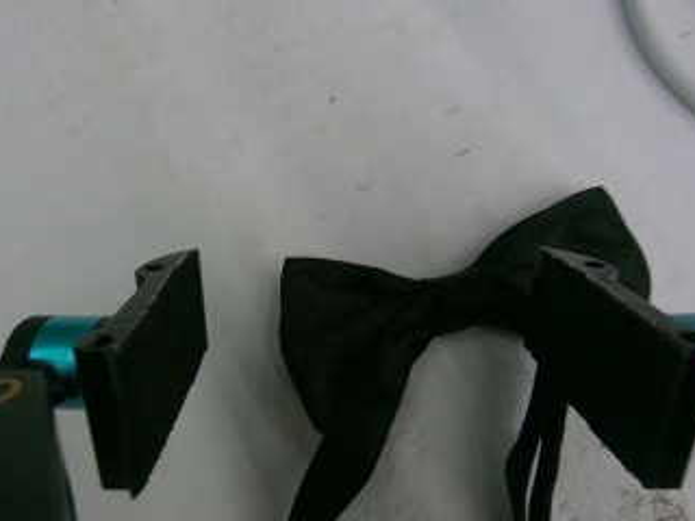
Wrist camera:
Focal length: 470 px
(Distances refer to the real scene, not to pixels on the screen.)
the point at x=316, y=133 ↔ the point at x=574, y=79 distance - 8.6cm
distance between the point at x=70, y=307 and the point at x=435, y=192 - 11.4cm
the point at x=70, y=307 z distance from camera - 13.3cm
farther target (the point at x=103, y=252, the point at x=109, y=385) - the point at x=103, y=252
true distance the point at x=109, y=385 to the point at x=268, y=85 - 11.8cm
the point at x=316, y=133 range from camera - 15.0cm
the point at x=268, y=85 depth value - 15.3cm
